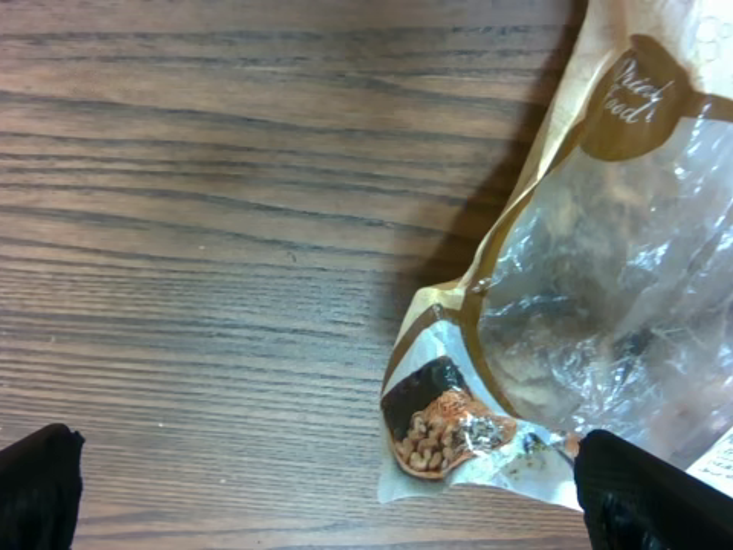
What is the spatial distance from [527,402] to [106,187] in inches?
4.82

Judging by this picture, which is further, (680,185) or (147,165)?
(147,165)

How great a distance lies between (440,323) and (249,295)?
0.06 metres

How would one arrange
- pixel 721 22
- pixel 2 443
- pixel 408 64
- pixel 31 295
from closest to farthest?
pixel 721 22, pixel 408 64, pixel 31 295, pixel 2 443

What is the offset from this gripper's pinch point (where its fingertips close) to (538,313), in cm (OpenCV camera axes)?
(4.4, -2.6, 1.9)

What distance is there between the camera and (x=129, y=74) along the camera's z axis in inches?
4.57

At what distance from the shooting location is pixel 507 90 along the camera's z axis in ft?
0.39

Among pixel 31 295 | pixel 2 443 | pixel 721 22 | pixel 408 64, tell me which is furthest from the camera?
pixel 2 443

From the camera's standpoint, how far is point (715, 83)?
82 millimetres

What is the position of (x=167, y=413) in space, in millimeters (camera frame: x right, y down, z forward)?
(-68, 47, 166)

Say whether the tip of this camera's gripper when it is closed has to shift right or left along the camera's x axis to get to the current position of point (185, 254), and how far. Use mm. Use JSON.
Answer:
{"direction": "left", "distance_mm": 46}

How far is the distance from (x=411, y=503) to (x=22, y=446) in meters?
0.14

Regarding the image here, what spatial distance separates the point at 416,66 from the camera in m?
0.12

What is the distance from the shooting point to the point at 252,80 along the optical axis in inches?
4.61

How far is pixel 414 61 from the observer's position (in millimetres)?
116

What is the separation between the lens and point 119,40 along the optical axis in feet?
0.37

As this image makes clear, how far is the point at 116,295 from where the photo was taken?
144 millimetres

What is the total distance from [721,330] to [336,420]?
0.11m

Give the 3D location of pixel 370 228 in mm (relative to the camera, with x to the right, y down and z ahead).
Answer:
(1, -13, 135)

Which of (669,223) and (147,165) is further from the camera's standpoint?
(147,165)

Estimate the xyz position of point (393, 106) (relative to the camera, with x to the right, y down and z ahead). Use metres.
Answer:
(0.006, -0.041, 0.120)

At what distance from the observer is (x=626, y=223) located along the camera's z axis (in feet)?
0.32

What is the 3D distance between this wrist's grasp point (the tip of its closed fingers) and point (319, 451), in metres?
0.09

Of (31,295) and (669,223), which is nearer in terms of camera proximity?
(669,223)

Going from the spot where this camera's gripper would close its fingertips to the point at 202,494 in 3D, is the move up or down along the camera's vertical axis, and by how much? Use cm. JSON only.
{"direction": "down", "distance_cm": 4.9}

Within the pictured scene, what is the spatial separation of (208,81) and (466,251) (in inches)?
3.14

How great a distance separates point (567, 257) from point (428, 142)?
4.4 cm
